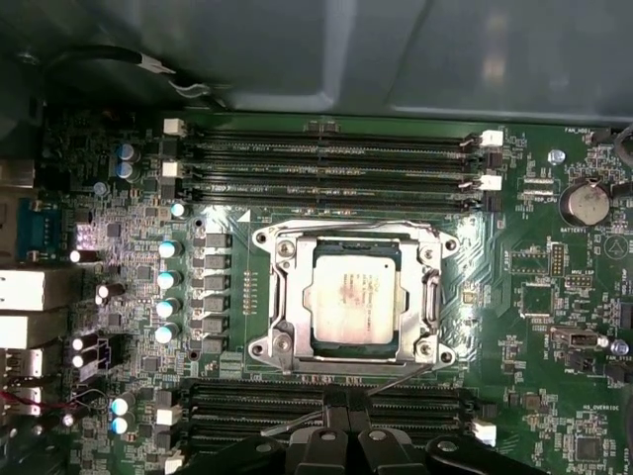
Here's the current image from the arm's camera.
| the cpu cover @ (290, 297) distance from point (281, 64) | 0.103 metres |
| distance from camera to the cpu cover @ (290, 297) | 0.189 metres |
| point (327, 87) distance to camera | 0.173 metres |
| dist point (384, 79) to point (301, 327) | 0.116 metres |
